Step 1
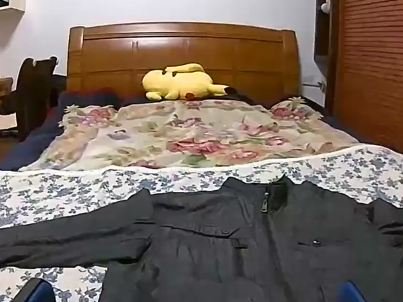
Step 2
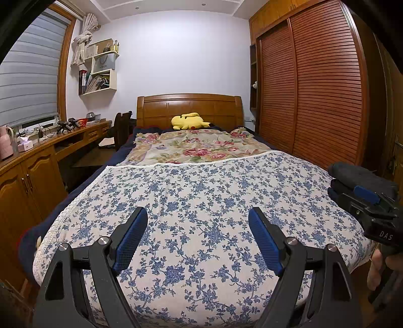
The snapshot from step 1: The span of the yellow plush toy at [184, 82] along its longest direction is 0.39 m.
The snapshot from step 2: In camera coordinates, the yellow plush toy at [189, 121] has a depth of 1.77 m.
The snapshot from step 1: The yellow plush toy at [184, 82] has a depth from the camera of 1.77 m.
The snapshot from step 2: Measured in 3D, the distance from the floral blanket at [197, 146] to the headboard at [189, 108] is 0.83 m.
